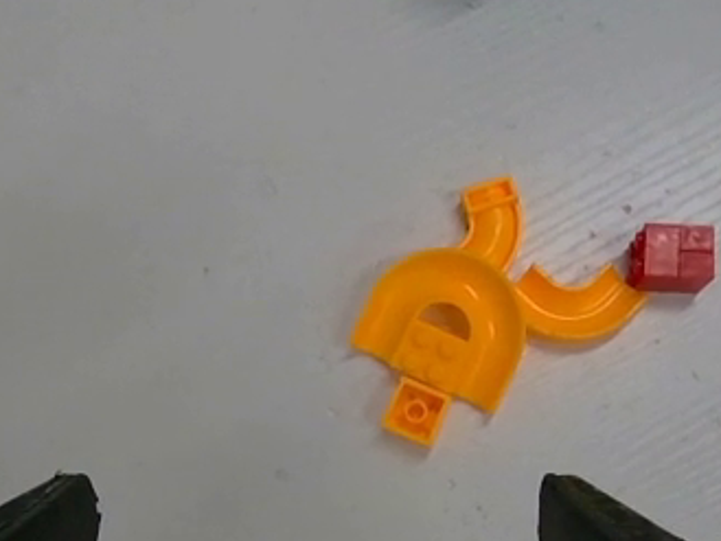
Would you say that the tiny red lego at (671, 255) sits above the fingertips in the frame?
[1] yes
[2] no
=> 1
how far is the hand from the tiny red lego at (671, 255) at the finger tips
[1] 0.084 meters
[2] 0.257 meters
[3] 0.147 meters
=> 3
